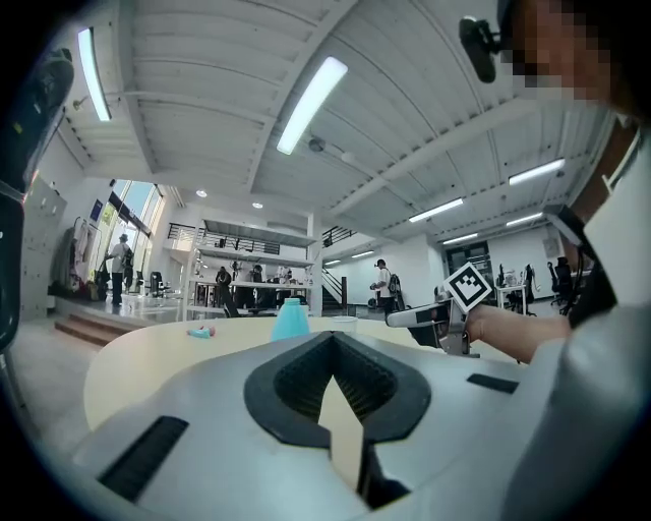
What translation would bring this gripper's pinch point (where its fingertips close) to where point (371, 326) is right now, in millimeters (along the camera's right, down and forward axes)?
(191, 251, 536)

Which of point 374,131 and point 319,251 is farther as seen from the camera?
point 319,251

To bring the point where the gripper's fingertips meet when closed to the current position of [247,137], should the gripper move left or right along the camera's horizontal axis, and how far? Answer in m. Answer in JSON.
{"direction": "left", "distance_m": 1.109}

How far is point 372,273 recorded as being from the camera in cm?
576.2

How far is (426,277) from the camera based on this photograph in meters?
4.43

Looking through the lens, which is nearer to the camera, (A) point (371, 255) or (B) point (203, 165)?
(B) point (203, 165)

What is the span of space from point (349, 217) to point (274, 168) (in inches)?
89.13

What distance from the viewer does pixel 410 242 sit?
491.5cm

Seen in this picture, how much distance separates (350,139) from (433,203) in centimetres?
252.5

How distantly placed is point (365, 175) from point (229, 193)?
2.54m

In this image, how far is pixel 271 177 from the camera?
8.240 ft

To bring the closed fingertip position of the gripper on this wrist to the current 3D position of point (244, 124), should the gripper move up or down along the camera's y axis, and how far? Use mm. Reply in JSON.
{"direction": "up", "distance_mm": 1767}

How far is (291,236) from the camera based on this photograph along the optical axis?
2.56m

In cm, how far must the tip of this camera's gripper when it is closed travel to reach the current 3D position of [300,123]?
185.1

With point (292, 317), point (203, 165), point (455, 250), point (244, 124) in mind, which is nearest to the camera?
point (292, 317)

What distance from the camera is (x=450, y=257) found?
5.39m

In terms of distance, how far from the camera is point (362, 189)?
2762mm

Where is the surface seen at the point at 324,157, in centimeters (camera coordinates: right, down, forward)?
(-4.2, -155.9, 210.4)

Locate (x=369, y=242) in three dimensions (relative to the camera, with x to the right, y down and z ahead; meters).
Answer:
(1.441, -0.552, 5.142)

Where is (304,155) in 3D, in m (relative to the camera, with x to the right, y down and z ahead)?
(-0.350, -1.577, 2.063)

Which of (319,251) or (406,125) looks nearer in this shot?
(406,125)

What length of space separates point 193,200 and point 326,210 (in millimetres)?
6474

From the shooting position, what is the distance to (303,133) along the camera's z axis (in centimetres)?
169.2

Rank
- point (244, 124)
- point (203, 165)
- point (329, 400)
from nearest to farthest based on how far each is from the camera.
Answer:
1. point (329, 400)
2. point (244, 124)
3. point (203, 165)

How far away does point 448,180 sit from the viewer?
228.8 centimetres

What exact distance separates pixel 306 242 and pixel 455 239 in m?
4.97

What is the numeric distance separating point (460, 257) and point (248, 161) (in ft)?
24.54
